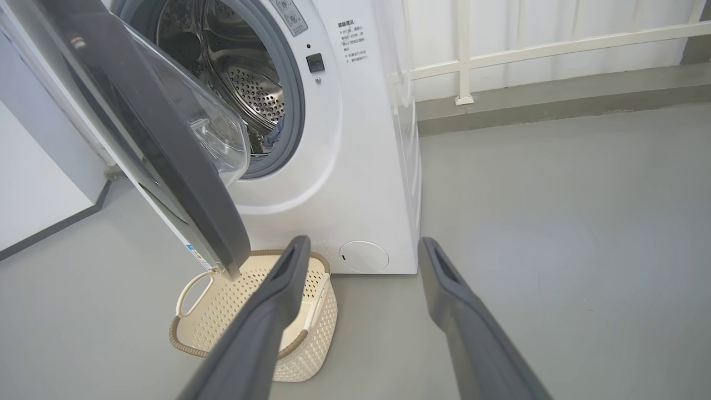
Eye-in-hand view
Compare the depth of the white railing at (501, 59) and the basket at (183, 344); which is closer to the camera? the basket
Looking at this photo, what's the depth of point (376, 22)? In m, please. about 0.309m
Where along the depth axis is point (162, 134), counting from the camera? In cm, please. about 18.2cm
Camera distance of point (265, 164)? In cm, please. about 48.2cm
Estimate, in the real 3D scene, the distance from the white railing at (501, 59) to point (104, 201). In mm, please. about 2023mm
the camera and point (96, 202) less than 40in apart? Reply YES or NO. NO
